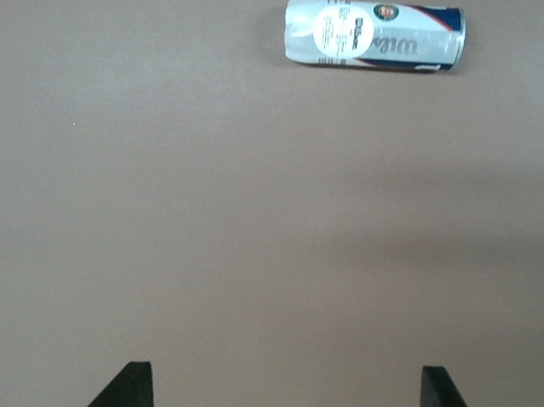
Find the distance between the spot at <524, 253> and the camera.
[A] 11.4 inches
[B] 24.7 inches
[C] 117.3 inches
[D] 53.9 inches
[B]
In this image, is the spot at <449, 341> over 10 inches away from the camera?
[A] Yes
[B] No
[A]
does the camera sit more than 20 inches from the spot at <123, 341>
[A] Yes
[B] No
[A]
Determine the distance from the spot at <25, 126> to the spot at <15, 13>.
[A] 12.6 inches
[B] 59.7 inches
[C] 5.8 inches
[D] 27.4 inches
[C]
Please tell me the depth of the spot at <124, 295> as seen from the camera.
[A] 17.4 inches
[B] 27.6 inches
[B]
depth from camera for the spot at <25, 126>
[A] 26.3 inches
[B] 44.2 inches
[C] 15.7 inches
[A]
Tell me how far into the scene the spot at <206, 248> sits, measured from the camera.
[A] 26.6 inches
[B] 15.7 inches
[A]
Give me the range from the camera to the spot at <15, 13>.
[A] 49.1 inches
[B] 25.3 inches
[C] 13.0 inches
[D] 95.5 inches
[B]
